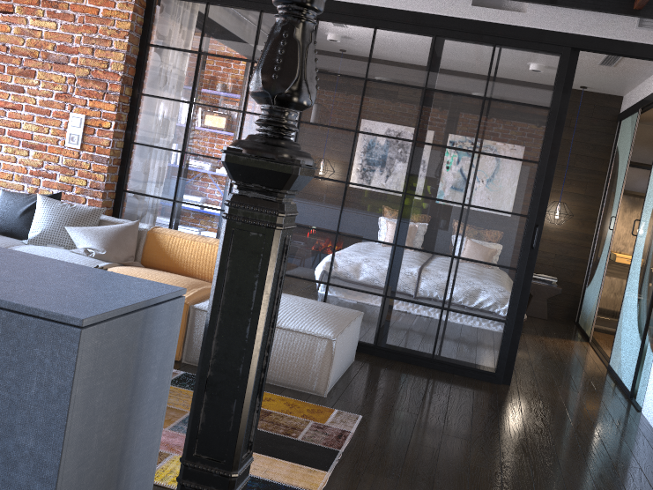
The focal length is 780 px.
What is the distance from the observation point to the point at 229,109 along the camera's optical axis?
577 centimetres

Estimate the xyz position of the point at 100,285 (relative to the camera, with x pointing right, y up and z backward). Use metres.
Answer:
(-0.61, -0.11, -2.12)

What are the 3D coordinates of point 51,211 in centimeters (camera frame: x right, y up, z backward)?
(-188, 23, -531)

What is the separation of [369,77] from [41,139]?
251 cm

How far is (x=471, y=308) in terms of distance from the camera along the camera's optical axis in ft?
18.1

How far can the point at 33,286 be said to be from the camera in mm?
1936

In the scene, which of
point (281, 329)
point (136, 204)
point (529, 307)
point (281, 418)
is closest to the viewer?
point (281, 418)

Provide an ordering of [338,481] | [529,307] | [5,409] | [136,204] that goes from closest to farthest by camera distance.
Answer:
[5,409]
[338,481]
[136,204]
[529,307]

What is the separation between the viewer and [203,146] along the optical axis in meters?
5.84

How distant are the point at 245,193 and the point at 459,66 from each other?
12.6 ft

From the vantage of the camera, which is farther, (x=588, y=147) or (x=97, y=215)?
(x=588, y=147)

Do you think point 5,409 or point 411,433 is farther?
point 411,433

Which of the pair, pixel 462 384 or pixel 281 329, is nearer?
pixel 281 329

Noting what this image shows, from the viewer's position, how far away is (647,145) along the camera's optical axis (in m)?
9.18

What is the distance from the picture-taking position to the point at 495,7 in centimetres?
541

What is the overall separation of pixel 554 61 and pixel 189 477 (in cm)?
425

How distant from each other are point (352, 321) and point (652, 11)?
2.72 m

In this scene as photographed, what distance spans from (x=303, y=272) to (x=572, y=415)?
208 cm

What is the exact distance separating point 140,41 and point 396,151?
212 centimetres

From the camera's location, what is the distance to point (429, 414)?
175 inches

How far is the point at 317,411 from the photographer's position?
4.10 metres

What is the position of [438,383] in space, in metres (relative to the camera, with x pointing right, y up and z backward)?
(0.74, -0.92, -5.20)

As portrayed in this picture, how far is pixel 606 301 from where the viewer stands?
9361 mm
